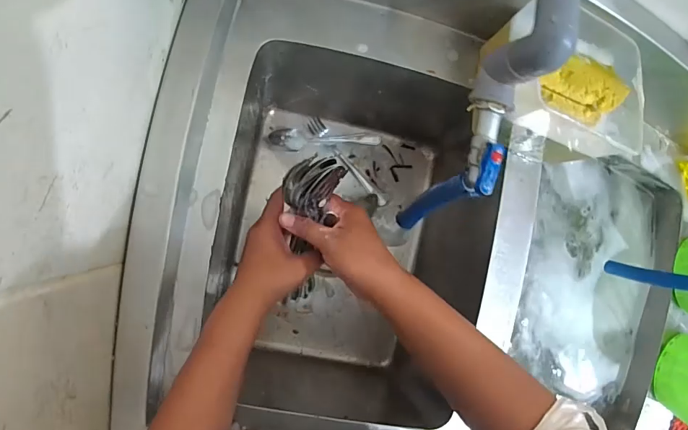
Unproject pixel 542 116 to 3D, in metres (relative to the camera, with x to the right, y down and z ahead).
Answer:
(0.240, -0.130, 0.494)

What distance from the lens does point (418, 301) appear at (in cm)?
35.3

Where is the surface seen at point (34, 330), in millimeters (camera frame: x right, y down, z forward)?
(-198, 64, 227)

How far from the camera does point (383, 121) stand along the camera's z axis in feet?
2.48

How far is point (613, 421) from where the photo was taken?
1.893 feet

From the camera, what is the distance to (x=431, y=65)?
0.49m

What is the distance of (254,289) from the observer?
0.38 meters

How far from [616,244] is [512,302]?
0.848ft

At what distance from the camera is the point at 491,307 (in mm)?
486

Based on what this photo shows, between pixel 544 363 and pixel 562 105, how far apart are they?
1.260 ft

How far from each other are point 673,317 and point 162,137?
0.76m

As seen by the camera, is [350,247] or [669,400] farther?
[669,400]

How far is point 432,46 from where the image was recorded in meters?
0.49

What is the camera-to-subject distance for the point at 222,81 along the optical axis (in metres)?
0.45

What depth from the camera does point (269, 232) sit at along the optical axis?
1.361 feet

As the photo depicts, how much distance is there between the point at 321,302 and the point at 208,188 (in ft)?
1.14

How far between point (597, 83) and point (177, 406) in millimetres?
491

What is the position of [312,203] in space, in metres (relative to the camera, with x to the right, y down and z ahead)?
(-0.029, -0.011, 0.414)

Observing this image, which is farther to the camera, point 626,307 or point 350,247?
point 626,307

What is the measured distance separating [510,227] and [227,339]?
1.117 feet
